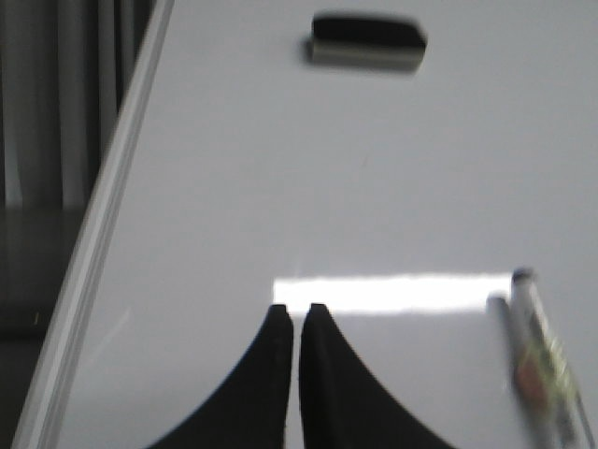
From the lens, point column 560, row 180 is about 38 cm away.
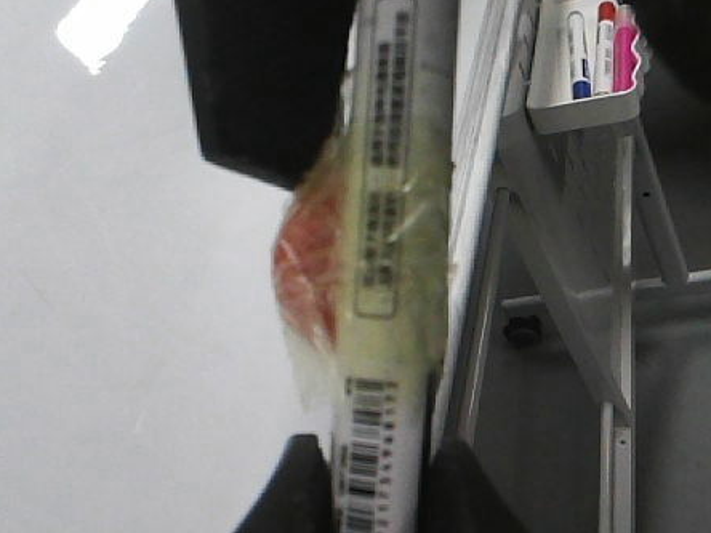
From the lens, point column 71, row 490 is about 24 cm away.
